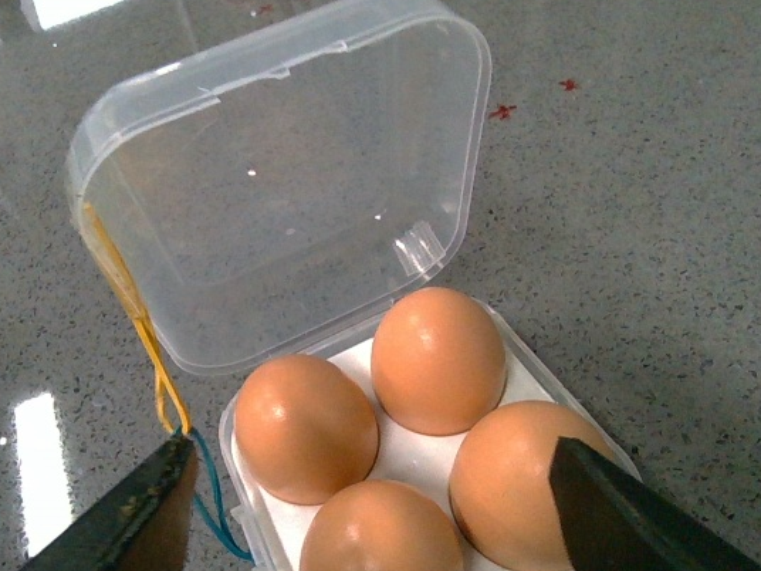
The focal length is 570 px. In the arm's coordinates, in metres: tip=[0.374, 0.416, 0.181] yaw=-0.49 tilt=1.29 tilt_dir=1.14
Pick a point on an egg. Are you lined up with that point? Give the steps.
Egg: at (382, 557)
Where the gripper would land if it went straight down: (385, 552)
Error right in the picture ~ 0.000 m
Error up in the picture ~ -0.001 m
Picture right, in the arm's axes = (cos(yaw), sin(yaw)) = (cos(-0.49), sin(-0.49)) = (0.882, -0.471)
Picture up, in the arm's axes = (-sin(yaw), cos(yaw)) = (0.471, 0.882)
Move = error right * picture right + error up * picture up = 0.000 * (0.882, -0.471) + (-0.001) * (0.471, 0.882) = (0.000, -0.001) m
Goal = tip + move = (0.374, 0.416) + (0.000, -0.001) = (0.374, 0.415) m
Distance to move = sqrt(0.000**2 + (-0.001)**2) = 0.001 m
Lined up (within 0.02 m)? 0.001 < 0.02, so yes
